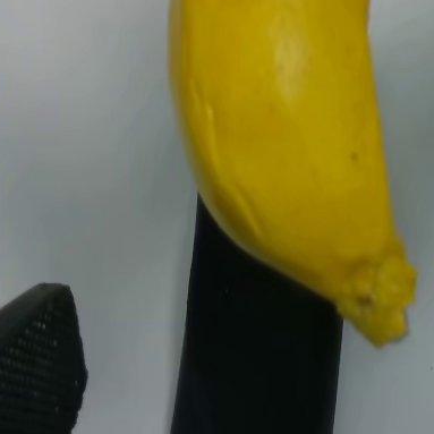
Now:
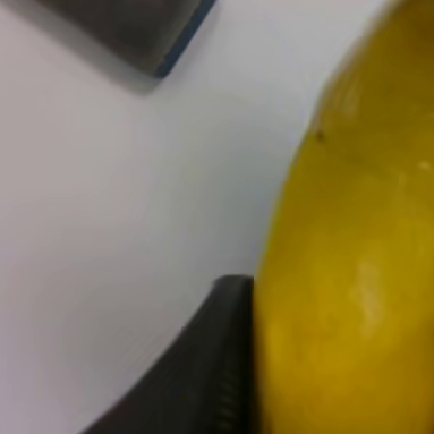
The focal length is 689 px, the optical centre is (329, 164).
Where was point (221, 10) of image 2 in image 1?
out of view
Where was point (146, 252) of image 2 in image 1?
[76, 108]
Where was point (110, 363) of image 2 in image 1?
[23, 214]
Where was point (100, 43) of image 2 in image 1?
out of view
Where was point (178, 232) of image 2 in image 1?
[111, 92]
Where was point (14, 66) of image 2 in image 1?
out of view
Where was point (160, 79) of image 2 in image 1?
out of view
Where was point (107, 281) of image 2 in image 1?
[30, 132]
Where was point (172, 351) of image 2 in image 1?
on the gripper
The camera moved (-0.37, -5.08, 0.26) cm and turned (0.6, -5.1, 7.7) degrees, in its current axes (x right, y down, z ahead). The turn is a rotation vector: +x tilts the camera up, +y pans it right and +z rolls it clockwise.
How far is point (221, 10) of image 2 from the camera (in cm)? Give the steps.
Match in image 1: out of view, so can't triangulate
Depth ~ 33.8 cm
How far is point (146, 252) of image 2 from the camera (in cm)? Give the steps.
Match in image 1: (76, 108)
Lens distortion: small
With the camera's turn undone = (76, 108) rotated by (-0.6, 5.1, -7.7) degrees = (139, 146)
Shift in y = 146 - 252 = -106 px
Pixels from centre = 146 - 164 = -18 px
Depth = (focal length * move down - pixels from centre * move ahead) / shift = (689 * (-5.08) - (-18) * 0.26) / (-106) = (-3500.12 - (-4.68)) / (-106) = -3495.44 / (-106) = 33.0 cm
